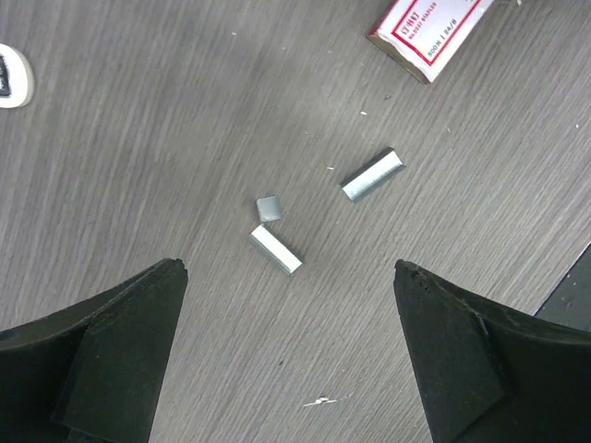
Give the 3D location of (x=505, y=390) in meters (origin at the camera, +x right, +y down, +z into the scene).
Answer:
(0.042, 0.034, 0.073)

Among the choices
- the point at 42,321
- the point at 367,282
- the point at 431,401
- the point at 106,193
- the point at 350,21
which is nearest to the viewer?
the point at 42,321

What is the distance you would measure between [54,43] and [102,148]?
0.053 m

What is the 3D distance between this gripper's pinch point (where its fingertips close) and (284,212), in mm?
67

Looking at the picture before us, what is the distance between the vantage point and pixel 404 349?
248 millimetres

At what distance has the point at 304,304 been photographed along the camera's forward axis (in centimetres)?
23.2

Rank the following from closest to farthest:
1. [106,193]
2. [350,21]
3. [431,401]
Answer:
[431,401] → [350,21] → [106,193]

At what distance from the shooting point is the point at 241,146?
0.198 meters

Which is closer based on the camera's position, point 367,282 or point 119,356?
point 119,356

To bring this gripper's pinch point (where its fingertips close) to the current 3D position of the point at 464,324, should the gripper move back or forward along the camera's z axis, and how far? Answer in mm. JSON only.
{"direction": "back", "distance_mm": 59}

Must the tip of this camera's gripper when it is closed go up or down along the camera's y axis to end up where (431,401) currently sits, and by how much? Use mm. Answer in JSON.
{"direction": "down", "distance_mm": 37}

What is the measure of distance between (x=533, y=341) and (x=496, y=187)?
0.569 ft

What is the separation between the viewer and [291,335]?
23.9 cm

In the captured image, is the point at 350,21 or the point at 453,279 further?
the point at 453,279

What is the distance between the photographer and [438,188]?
21.3 centimetres

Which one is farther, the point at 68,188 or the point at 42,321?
the point at 68,188

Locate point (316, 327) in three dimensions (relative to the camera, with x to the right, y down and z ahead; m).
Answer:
(0.013, 0.068, 0.238)

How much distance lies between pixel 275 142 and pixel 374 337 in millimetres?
144

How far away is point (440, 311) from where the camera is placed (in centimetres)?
10.4

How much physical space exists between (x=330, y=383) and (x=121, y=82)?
0.748ft

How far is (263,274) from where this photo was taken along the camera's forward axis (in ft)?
0.734

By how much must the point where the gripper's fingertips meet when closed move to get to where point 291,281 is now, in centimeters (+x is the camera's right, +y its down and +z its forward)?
(0.0, 1.8, 7.7)

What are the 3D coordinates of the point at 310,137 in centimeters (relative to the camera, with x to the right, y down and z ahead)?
(0.8, -4.7, 19.9)

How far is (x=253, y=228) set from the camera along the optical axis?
214 millimetres

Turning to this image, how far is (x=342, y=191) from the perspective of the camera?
0.210 meters

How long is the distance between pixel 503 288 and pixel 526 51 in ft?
0.470

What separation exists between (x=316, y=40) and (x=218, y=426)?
26.1 centimetres
